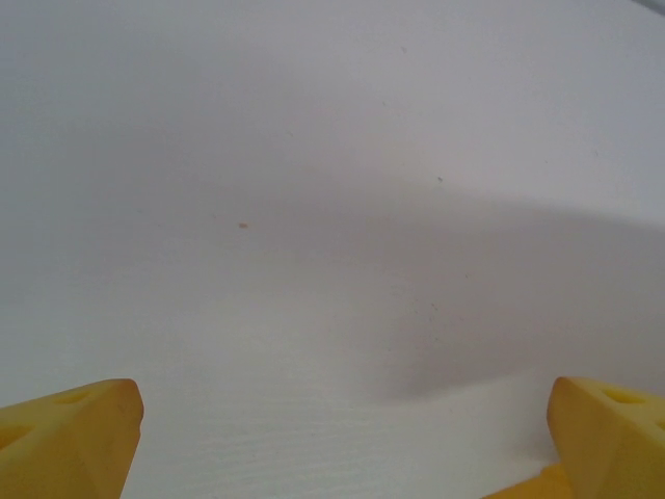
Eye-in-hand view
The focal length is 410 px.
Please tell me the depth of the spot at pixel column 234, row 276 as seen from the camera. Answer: Approximately 0.166m
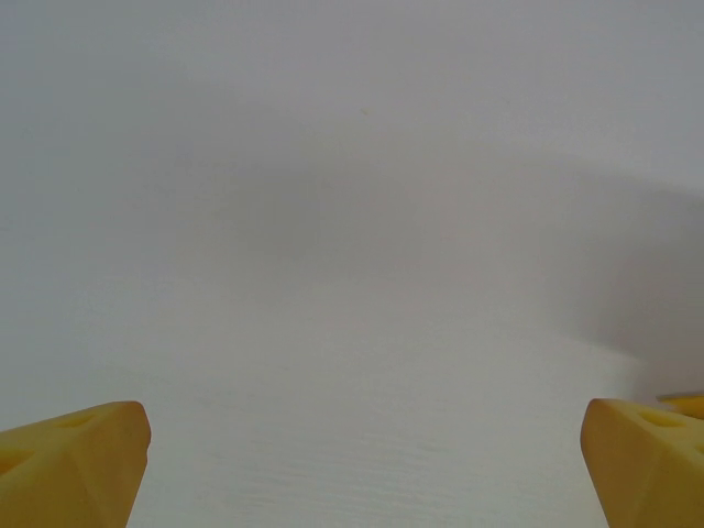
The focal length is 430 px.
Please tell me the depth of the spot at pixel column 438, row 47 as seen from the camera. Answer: Approximately 0.314m
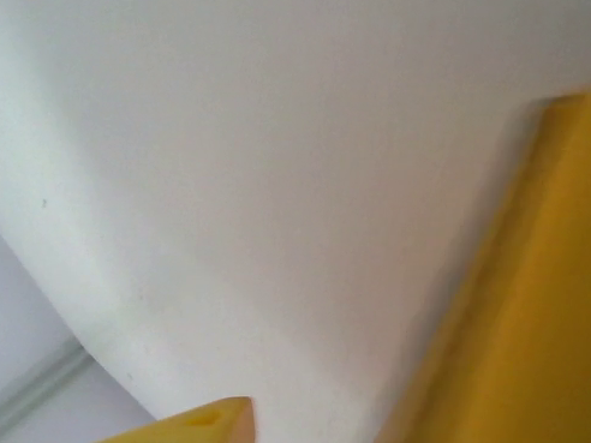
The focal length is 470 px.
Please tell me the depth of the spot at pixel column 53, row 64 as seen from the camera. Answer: Approximately 0.139m
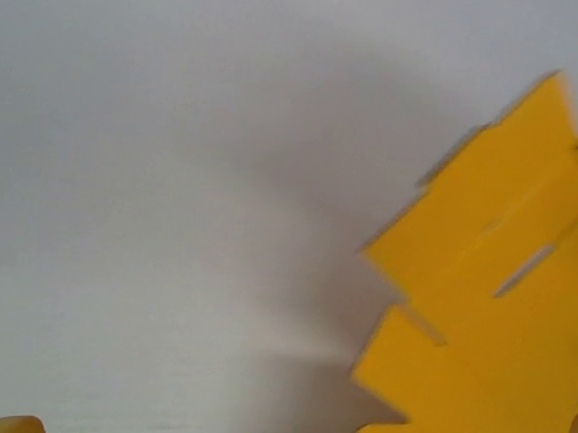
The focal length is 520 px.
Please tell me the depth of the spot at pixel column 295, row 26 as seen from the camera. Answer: Approximately 0.307m
